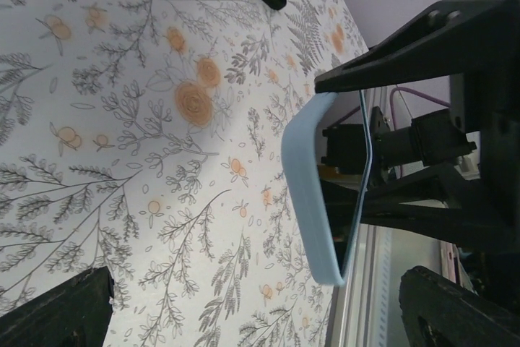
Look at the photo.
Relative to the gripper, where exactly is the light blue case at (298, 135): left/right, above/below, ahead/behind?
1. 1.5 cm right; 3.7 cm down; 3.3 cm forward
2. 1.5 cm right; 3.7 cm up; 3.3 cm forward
2. 1.5 cm right; 3.7 cm up; 3.3 cm forward
